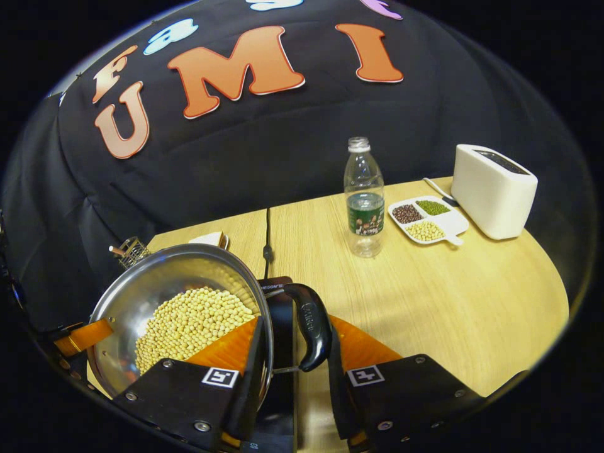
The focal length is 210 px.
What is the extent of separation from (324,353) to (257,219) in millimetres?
471

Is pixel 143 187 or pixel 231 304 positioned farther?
pixel 143 187

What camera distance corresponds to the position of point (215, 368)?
0.204 ft

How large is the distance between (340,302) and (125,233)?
98.4 centimetres

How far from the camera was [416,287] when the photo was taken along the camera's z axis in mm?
262

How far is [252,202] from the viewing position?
2.079 feet

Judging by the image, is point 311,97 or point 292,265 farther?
point 311,97

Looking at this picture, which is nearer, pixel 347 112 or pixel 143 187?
pixel 347 112

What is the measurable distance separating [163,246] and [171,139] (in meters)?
0.39

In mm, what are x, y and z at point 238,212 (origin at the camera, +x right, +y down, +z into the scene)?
(-212, -55, 651)

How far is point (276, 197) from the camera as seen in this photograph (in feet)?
2.07

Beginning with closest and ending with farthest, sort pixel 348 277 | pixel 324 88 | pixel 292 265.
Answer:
pixel 348 277 → pixel 292 265 → pixel 324 88

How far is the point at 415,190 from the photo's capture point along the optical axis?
489 mm

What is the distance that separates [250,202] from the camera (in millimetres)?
633

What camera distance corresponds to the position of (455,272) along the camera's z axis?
257 mm

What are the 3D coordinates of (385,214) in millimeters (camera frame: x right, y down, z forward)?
(190, -32, 429)

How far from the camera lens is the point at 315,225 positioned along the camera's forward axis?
0.46 m

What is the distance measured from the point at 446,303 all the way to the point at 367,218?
7.74 inches

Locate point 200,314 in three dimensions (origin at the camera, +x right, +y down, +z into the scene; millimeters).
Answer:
(-116, 116, 189)

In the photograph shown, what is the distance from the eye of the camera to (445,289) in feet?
0.79

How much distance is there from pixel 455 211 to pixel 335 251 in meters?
0.30

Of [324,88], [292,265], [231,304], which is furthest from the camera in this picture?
[324,88]

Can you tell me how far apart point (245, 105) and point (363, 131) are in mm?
352
